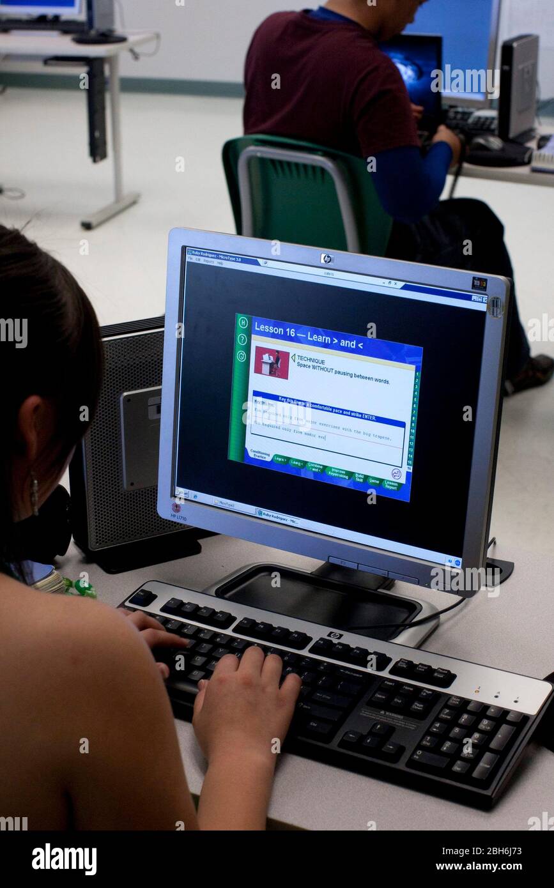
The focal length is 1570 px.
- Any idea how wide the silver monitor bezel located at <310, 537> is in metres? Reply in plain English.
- About 0.35 meters across.
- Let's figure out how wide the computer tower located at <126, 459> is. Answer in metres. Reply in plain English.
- Around 0.10 meters, I'd say.
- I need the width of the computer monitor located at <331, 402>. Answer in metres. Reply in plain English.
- Roughly 0.35 meters.
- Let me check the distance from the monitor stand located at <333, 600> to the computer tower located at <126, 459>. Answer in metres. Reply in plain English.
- Around 0.30 meters.
